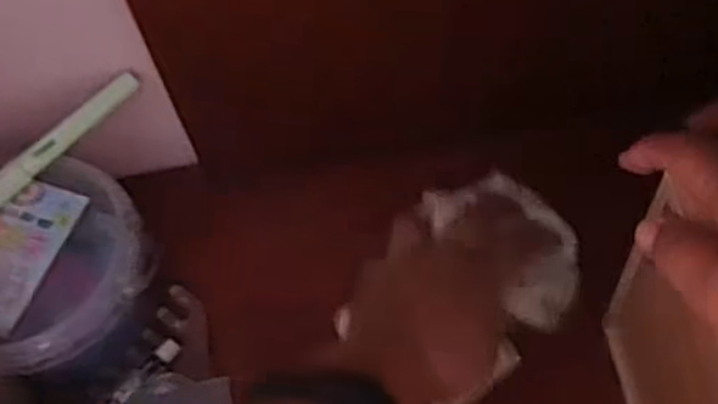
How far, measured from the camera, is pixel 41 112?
20.92 inches

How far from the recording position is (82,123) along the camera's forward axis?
459 mm

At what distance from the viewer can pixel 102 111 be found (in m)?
0.466

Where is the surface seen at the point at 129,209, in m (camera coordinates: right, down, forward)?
(-0.119, 0.004, 0.450)

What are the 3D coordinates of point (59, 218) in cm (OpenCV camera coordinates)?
(-15.4, 0.8, 44.7)

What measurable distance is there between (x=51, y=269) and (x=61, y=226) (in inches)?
0.87

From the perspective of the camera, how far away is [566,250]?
1.589 ft

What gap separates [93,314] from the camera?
42.9 cm

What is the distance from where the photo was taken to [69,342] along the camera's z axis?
1.427ft

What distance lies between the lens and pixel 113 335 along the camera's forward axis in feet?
1.525

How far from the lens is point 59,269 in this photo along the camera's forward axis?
0.449 m

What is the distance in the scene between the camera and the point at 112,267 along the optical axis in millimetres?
438

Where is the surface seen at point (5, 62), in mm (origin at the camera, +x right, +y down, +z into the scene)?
(-202, -81, 496)
